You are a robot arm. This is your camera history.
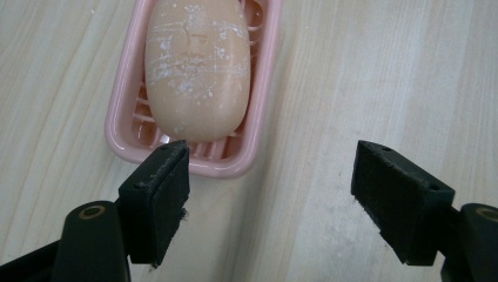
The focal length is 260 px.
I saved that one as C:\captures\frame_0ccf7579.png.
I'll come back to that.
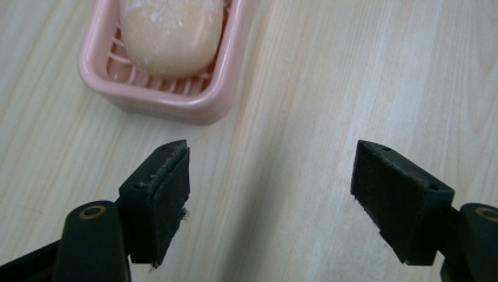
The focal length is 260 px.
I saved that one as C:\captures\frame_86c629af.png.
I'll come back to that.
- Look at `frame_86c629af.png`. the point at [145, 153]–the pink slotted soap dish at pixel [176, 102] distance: 1.9 inches
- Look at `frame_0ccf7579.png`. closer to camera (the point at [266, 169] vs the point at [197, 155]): the point at [197, 155]
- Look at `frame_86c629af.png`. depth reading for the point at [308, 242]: 6.1 inches
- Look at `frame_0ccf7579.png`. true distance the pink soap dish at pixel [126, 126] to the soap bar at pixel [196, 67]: 2.2 inches
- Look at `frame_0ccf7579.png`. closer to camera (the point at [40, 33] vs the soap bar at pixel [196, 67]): the soap bar at pixel [196, 67]
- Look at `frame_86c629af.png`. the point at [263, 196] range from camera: 6.3 inches
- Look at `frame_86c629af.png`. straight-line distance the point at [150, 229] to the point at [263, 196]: 3.9 inches
